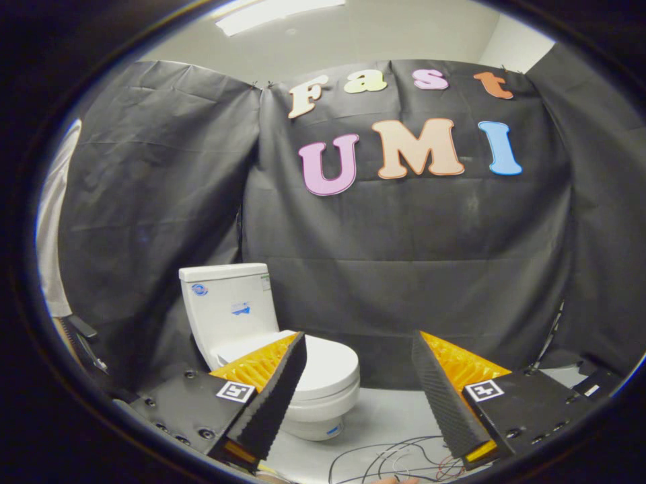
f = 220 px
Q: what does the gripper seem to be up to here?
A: approaching a toilet
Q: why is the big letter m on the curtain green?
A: the big m isn't green, it's a peachy orange.
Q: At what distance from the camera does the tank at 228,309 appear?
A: roughly 0.636 meters
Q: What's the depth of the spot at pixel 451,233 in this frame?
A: roughly 0.690 meters
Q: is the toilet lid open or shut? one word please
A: shut
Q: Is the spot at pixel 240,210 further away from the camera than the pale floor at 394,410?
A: yes
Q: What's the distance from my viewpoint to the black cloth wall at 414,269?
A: roughly 0.750 meters
